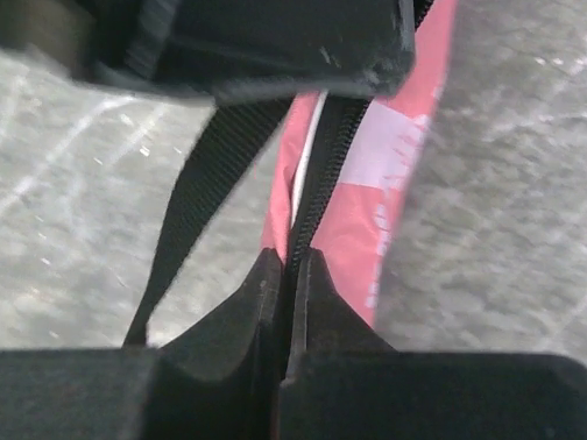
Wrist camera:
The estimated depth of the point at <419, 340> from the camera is 29.8 cm.
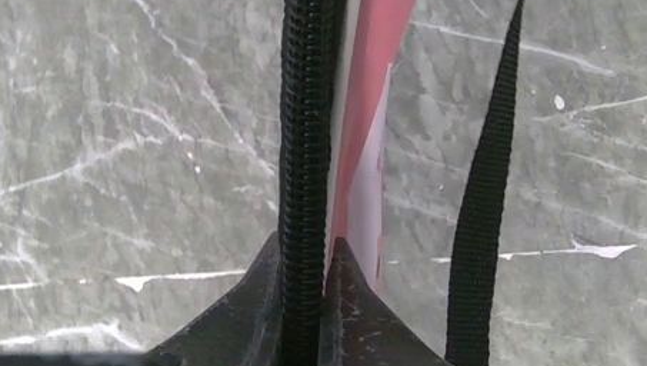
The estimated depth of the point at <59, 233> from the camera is 43.9 cm.
